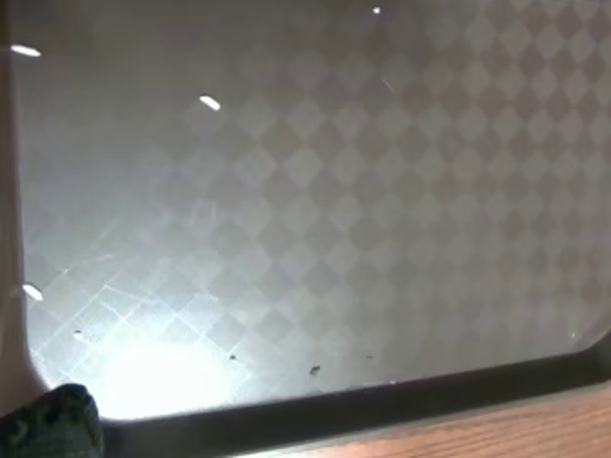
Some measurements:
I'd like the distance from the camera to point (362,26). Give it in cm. 20.9 cm
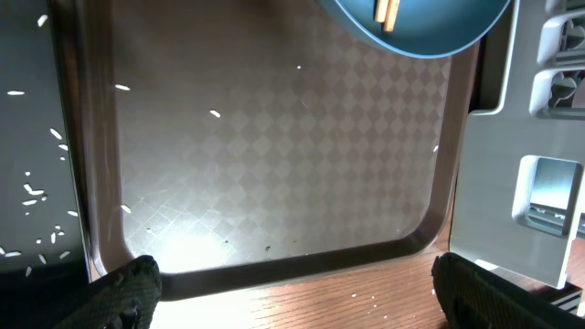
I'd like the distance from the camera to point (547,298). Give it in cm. 43.8 cm
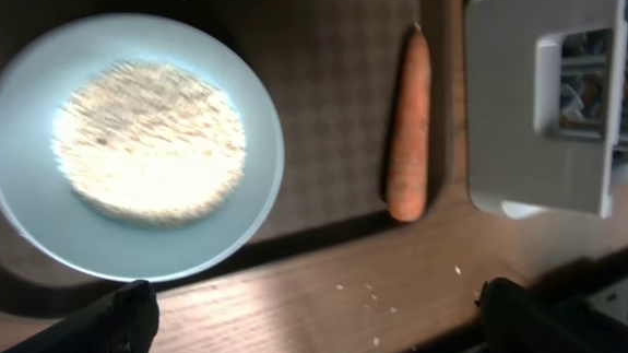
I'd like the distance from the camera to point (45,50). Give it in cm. 14.0 cm
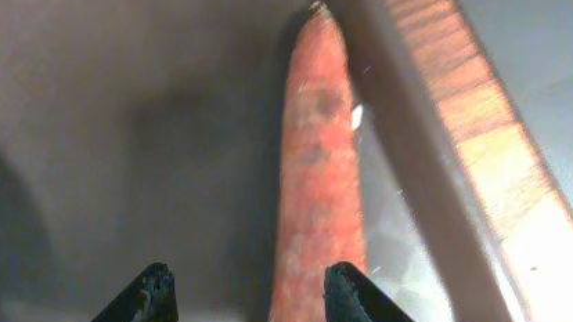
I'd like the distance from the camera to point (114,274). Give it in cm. 13.1 cm
